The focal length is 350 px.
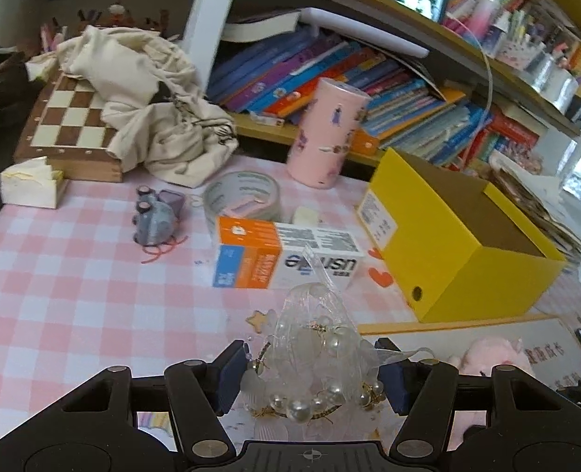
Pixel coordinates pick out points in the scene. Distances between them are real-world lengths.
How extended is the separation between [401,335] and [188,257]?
0.24 metres

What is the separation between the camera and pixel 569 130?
0.69m

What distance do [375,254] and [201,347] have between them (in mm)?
276

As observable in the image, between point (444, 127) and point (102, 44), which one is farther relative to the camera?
point (444, 127)

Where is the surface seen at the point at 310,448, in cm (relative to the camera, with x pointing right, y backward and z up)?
(0.3, -5.8, -4.0)

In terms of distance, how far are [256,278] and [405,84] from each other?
1.734ft

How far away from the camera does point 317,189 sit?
1.830ft

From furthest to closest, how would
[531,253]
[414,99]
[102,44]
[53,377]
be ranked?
[414,99]
[531,253]
[102,44]
[53,377]

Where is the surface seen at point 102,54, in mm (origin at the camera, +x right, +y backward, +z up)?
(-223, -329, 216)

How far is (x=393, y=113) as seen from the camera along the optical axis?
67.6 cm

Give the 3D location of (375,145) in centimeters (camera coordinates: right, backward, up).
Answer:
(16.2, -65.0, 17.8)

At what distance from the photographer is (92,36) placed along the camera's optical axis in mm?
316

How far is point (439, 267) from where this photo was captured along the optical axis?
356 mm

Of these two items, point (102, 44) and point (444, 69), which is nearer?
point (102, 44)

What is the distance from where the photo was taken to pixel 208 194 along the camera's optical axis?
1.212 ft

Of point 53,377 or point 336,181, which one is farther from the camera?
point 336,181

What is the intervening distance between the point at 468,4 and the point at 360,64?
0.911ft

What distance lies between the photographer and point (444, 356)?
1.120 ft

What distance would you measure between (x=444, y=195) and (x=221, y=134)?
1.217 feet

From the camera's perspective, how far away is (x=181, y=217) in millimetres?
392

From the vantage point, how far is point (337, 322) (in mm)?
143

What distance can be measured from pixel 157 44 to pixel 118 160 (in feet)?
0.61

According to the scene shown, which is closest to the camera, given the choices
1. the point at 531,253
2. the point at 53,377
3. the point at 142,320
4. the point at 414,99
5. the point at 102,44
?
the point at 53,377
